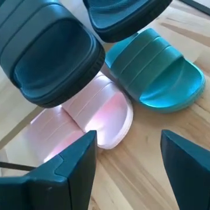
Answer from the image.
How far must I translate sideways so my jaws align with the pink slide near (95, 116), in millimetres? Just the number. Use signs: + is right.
-40

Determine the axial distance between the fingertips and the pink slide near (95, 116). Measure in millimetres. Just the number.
186

